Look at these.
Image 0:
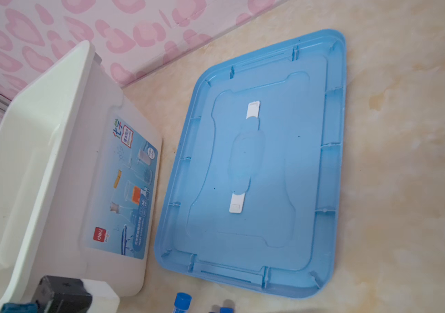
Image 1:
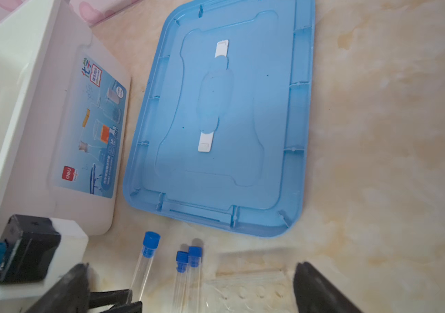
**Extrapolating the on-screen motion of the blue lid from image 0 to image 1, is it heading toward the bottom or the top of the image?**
The top

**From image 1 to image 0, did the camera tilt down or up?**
Up

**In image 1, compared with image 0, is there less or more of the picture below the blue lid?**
More

